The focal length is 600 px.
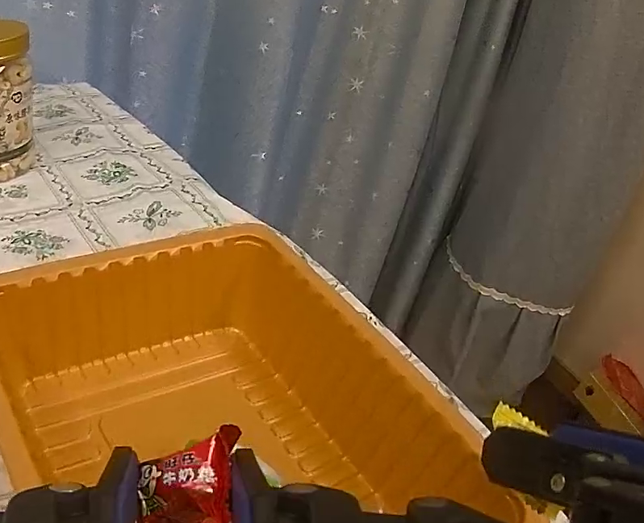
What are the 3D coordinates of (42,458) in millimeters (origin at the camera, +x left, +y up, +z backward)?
(145, -103, -281)

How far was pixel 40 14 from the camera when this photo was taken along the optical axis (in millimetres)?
675

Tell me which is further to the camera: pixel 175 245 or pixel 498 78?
pixel 498 78

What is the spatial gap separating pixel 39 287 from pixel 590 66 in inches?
42.01

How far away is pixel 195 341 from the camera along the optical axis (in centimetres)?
39.0

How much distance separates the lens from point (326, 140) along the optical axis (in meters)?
1.282

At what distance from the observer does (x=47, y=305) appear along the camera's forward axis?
0.316 metres

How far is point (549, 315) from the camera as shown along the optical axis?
4.458 feet

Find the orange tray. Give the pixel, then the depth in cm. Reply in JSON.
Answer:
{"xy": [122, 322], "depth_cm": 35.3}

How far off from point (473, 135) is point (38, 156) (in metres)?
0.988

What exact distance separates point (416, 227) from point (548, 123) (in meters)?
0.434

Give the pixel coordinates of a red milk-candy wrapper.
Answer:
(190, 491)

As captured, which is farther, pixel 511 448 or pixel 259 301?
pixel 259 301

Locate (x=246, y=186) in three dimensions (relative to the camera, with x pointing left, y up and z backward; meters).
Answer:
(0.128, 0.131, -1.037)

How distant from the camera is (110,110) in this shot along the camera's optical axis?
67.3 centimetres

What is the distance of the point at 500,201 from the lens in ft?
4.121

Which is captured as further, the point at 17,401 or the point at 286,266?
the point at 286,266

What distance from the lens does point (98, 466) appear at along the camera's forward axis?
290 millimetres

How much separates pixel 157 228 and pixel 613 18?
961 mm
